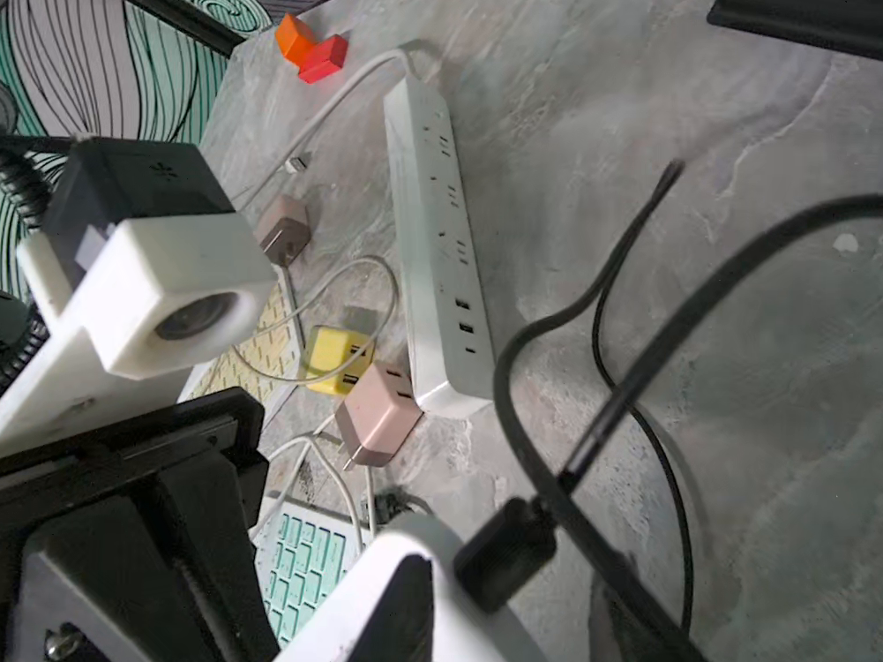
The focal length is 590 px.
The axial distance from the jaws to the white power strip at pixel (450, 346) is 0.19 m.
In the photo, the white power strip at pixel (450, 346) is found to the left of the gripper.
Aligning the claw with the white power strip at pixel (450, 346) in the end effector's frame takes 0.03 m left and 0.09 m down.
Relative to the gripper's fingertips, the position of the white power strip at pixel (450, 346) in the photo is higher.
